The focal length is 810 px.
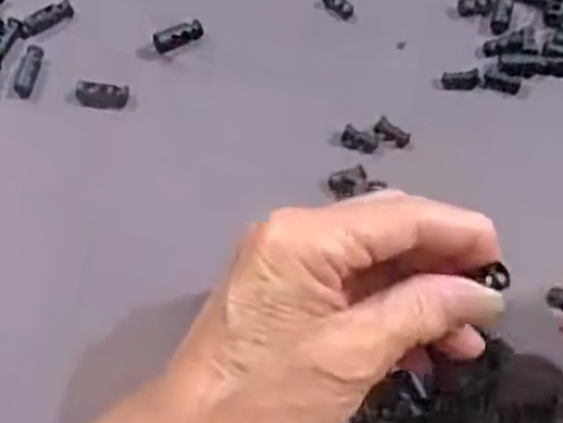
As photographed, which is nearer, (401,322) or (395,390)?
(401,322)

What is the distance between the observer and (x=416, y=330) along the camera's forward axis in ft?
0.867

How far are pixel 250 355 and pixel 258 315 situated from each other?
0.012m

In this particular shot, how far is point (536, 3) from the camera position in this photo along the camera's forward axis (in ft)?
1.330

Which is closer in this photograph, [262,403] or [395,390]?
[262,403]

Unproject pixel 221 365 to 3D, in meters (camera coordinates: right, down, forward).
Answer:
(-0.018, 0.046, 0.242)

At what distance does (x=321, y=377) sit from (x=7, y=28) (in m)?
0.250

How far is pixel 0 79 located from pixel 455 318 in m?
0.241

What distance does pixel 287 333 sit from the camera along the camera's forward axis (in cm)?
24.4

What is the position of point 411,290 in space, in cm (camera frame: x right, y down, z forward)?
(4.2, 2.6, 26.8)

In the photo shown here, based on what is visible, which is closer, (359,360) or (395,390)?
(359,360)

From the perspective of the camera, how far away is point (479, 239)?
26.4 centimetres

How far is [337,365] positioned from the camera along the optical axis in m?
0.247

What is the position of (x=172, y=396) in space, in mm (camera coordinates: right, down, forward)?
(-33, 57, 245)

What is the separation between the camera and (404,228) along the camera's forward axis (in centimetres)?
26.1

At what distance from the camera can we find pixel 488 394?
1.031 feet

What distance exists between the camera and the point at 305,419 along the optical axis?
24.3 centimetres

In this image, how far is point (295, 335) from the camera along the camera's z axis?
9.62 inches

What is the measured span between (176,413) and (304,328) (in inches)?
1.83

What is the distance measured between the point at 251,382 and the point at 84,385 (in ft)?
0.372
